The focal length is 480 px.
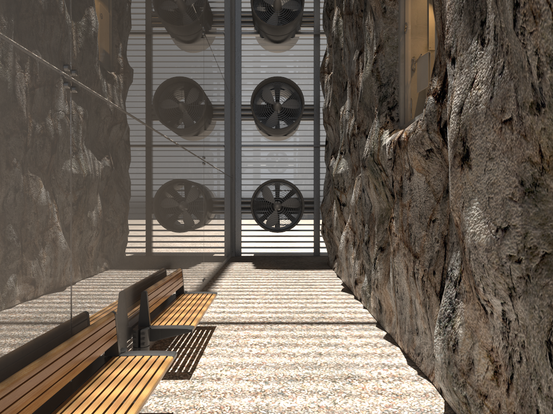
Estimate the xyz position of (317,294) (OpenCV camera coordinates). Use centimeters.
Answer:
(76, 162, 884)

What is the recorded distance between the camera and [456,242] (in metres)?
3.86

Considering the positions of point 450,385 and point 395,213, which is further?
point 395,213

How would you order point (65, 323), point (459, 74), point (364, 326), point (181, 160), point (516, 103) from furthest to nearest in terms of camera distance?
point (181, 160) > point (364, 326) > point (459, 74) > point (65, 323) > point (516, 103)

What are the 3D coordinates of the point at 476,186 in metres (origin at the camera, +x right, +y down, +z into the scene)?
(1.33, -0.13, 3.18)

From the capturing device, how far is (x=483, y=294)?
10.2 ft

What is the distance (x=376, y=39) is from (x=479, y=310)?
4.22m

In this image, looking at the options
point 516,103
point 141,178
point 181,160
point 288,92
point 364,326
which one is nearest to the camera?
point 516,103

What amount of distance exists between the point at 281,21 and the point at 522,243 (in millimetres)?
14062

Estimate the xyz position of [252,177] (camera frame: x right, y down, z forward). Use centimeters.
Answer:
(-79, -96, 1569)

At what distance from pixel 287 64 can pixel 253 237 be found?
19.0ft

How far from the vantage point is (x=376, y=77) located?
6.30 m

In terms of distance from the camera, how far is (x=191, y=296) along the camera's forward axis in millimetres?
6387

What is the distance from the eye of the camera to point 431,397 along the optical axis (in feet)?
13.4

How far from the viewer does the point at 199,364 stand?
496 cm

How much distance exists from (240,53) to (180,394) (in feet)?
43.3

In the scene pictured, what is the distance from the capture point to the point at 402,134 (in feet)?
16.4

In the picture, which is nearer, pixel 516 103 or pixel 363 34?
pixel 516 103

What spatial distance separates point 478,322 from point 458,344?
0.28 m

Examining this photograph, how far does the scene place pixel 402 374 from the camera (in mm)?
4646

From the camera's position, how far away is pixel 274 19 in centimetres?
1452

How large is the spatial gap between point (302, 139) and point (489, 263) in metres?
13.0

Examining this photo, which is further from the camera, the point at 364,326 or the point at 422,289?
the point at 364,326
